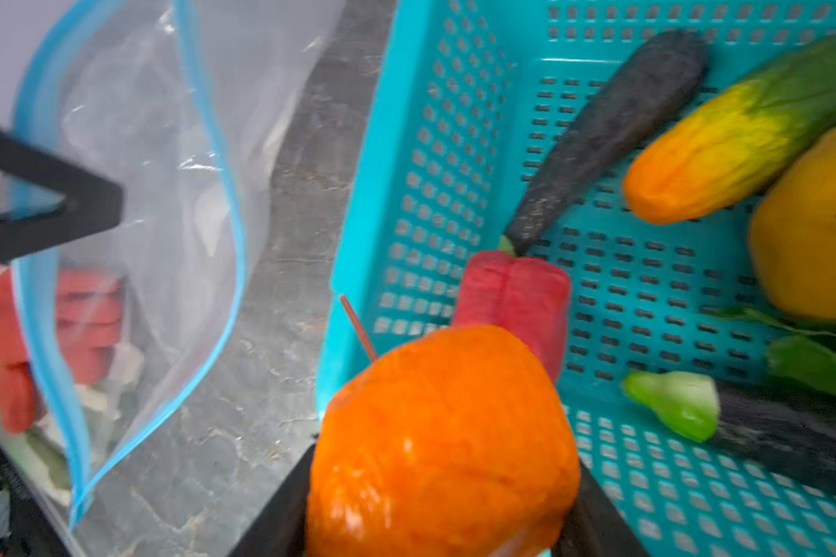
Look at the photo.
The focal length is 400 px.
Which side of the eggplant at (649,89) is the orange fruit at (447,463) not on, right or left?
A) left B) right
B)
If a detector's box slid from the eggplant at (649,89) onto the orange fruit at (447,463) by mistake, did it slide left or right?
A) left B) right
A)
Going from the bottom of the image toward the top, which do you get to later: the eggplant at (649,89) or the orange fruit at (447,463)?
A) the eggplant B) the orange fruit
A)
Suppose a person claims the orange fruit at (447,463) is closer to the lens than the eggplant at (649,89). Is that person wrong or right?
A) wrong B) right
B)
